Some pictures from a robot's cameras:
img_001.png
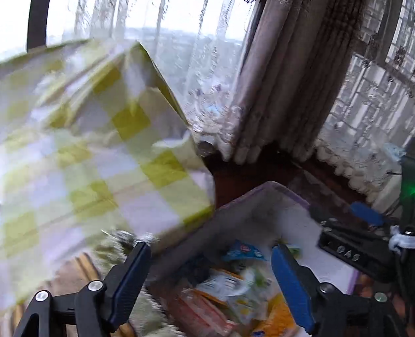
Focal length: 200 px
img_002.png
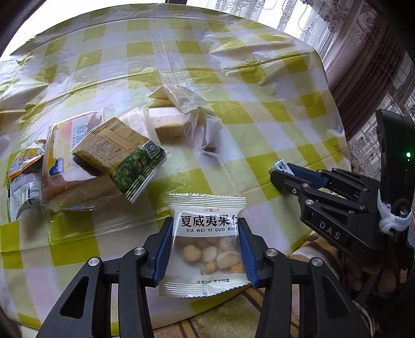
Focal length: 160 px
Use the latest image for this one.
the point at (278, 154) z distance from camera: 20.3 centimeters
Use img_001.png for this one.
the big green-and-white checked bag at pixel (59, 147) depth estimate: 28.5 centimeters
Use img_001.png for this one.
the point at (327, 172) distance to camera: 157.2 centimeters
